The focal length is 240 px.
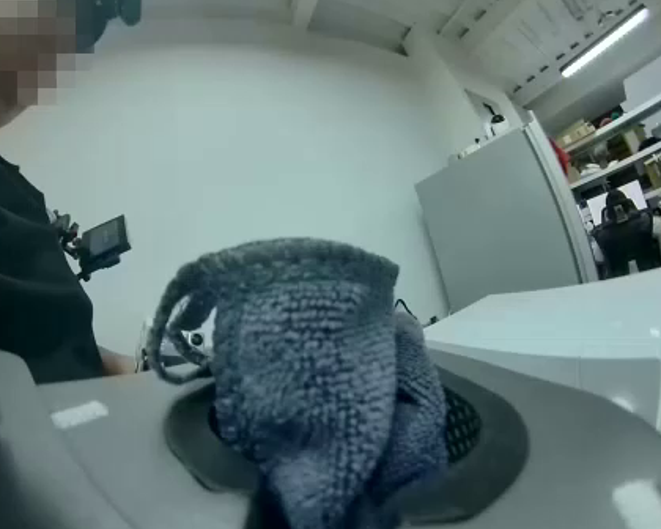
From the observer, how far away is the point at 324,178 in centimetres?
99.8

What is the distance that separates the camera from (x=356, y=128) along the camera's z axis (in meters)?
1.115

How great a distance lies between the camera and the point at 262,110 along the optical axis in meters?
0.956

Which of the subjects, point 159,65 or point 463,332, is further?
point 159,65

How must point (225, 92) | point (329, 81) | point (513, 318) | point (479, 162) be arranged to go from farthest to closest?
point (329, 81) > point (225, 92) > point (479, 162) > point (513, 318)

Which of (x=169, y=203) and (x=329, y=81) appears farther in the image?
(x=329, y=81)

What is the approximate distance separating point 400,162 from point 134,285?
4.265 ft

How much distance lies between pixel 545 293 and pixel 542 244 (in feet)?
0.885

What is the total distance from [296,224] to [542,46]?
3432 mm

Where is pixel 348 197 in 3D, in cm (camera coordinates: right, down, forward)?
(7.8, -29.5, 101.8)

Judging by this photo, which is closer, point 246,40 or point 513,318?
point 513,318

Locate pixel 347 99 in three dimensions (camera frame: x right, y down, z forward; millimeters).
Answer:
(80, -917, 1139)

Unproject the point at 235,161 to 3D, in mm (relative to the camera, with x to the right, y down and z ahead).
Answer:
(-393, -407, 880)

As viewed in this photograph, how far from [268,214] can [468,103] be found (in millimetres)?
1439

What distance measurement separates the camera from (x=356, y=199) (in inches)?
40.60

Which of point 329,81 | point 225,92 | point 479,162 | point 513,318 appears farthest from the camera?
point 329,81

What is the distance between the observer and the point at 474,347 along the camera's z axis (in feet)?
1.152

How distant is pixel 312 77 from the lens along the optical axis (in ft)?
3.581

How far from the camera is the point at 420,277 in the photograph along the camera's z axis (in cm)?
105.3

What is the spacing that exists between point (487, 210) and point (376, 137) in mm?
722

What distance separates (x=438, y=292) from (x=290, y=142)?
978mm

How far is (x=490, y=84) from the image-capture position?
58.10 inches

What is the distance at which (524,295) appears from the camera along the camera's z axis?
50.2cm
